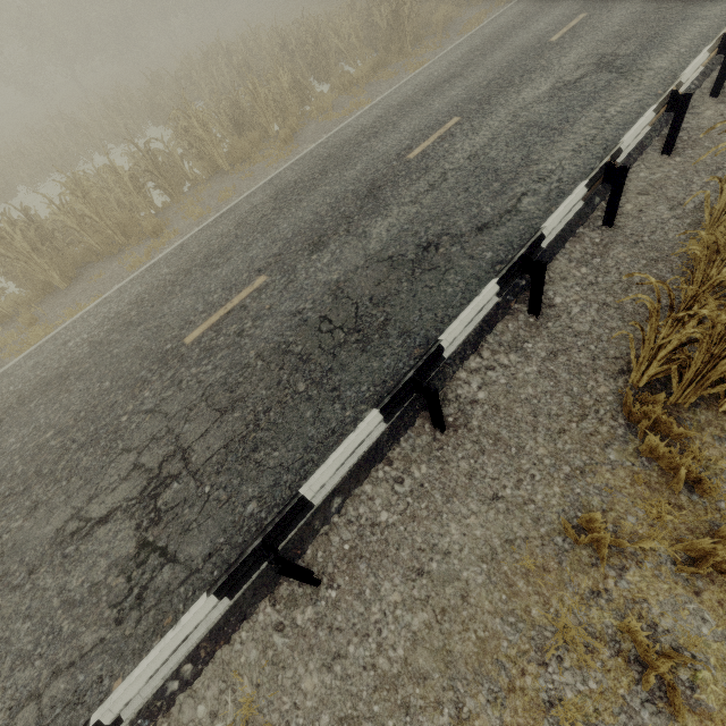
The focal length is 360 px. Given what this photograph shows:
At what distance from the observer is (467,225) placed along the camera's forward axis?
5.88m

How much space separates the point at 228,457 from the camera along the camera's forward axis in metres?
4.43

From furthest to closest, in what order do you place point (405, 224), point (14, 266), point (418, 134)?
point (14, 266)
point (418, 134)
point (405, 224)

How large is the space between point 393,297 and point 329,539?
3299 millimetres

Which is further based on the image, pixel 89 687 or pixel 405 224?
pixel 405 224

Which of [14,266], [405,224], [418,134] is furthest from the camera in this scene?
[14,266]

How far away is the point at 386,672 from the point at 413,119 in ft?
34.0

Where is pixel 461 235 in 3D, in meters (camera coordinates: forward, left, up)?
(5.77, -1.56, 2.03)

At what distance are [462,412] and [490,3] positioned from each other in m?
17.4

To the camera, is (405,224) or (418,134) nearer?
(405,224)

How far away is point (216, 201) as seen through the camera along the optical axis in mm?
9914

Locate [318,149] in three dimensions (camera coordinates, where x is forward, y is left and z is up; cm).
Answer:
(964, 119, 568)

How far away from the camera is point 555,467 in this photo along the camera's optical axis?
3574mm

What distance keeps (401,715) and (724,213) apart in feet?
20.3

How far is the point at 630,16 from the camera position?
9000 millimetres

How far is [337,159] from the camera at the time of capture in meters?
8.76

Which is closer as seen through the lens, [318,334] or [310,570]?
[310,570]

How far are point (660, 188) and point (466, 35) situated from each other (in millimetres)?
10596

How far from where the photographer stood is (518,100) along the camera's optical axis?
7.92m

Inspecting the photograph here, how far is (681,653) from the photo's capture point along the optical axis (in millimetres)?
2537

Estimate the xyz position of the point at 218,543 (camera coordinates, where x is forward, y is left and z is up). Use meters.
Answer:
(3.85, 1.54, -1.92)

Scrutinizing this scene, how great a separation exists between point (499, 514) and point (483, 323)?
234cm

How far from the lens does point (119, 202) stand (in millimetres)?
10656
